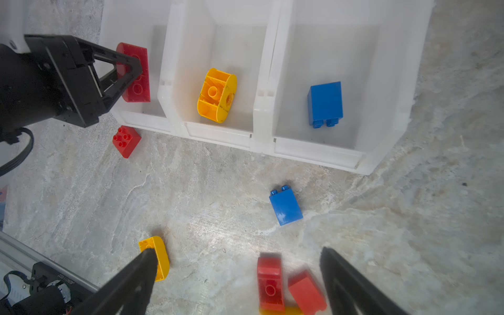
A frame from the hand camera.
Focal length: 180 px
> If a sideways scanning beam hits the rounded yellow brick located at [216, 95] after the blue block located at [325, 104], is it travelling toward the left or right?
left
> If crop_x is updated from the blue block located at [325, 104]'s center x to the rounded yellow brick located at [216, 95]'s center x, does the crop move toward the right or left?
left
